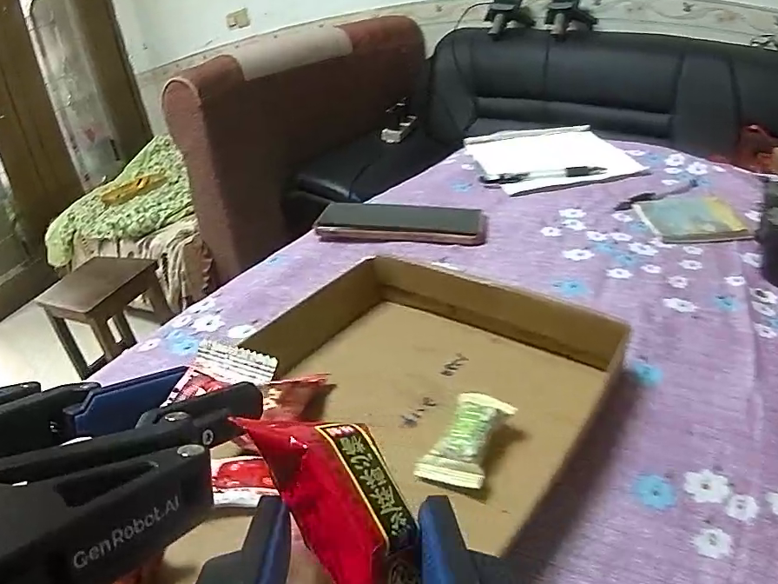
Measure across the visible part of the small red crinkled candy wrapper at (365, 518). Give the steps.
Real size ~ 2.3 cm
Edges: (312, 550), (401, 497)
Apparent size = sqrt((401 - 312)**2 + (550 - 497)**2) = 104 px
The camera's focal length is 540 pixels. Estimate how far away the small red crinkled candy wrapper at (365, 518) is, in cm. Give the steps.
Depth = focal length * real size / apparent size = 540 * 2.3 / 104 = 11.9 cm
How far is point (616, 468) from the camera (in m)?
0.251
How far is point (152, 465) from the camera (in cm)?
12.1
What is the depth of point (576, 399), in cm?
29.3
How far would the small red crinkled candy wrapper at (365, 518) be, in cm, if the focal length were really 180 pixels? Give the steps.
Depth = focal length * real size / apparent size = 180 * 2.3 / 104 = 4.0 cm
